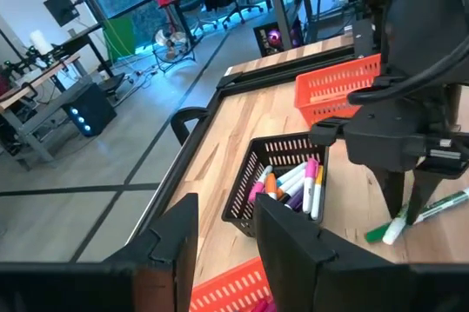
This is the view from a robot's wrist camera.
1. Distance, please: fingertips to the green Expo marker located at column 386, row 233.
0.263 metres
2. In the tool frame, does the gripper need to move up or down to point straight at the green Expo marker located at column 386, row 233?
down
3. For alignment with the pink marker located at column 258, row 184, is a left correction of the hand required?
no
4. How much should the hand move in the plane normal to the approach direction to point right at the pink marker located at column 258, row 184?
right by 0.067 metres, down by 0.111 metres
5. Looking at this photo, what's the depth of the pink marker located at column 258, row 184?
0.388 metres
